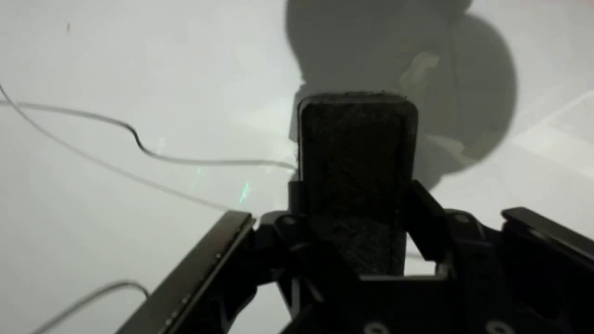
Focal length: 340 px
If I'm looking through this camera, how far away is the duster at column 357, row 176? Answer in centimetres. 16 cm, roughly.
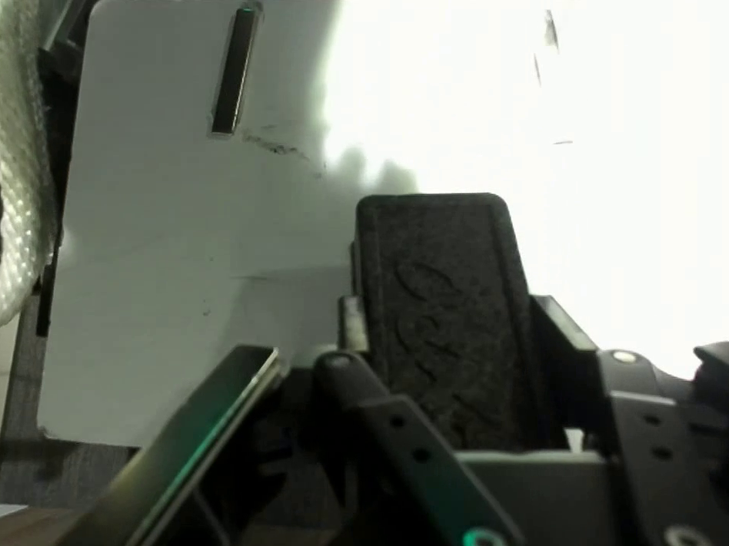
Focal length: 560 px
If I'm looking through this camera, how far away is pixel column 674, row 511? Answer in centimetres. 7 cm, roughly.
